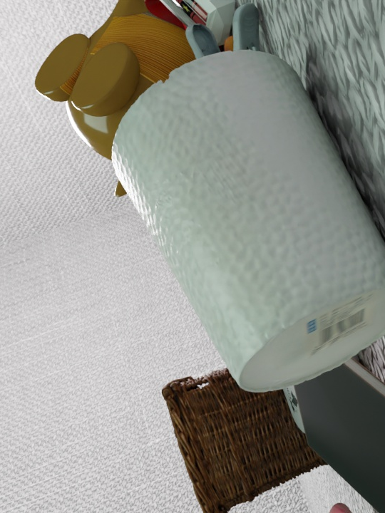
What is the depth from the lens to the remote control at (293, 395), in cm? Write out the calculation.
Opposite edges: (284, 397), (359, 363)
True size across the line of sight ≈ 7.7 cm
Size in pixels = sqrt((359 - 284)^2 + (397 - 363)^2) = 82 px
Focal length ≈ 650 px
Distance from the camera = focal length * true size / size in pixels = 650 * 7.7 / 82 = 61.0 cm
